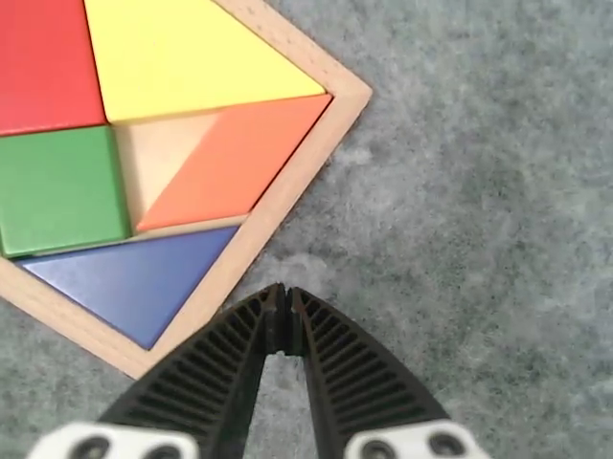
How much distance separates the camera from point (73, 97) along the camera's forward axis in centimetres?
13.4

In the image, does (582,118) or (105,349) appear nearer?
(105,349)

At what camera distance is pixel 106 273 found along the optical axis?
0.138 metres

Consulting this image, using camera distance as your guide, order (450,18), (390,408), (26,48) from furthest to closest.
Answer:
(450,18) > (26,48) > (390,408)

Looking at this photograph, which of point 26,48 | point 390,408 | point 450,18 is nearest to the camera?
point 390,408

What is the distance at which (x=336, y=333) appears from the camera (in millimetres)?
110

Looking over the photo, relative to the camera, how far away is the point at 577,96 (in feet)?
0.555

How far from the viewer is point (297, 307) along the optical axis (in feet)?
0.396

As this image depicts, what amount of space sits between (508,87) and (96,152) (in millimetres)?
148

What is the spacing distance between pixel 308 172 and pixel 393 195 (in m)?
0.034

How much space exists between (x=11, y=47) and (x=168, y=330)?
10.0cm

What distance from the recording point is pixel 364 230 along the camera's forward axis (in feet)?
0.521

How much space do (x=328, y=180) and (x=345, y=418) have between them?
0.091 metres

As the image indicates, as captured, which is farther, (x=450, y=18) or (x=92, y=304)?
(x=450, y=18)

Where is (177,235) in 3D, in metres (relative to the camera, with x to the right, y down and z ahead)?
(-0.045, 0.002, 0.142)

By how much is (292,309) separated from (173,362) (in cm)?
3.7

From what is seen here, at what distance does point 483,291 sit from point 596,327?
0.165ft

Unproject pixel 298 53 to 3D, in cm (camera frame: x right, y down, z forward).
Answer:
(-0.6, -5.9, 14.5)

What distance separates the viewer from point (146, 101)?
0.138m

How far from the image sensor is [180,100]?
5.52 inches

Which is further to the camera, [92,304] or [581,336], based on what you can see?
[581,336]

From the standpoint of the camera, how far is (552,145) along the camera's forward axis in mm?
168

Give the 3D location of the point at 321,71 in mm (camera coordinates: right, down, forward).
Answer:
(2, -54, 146)
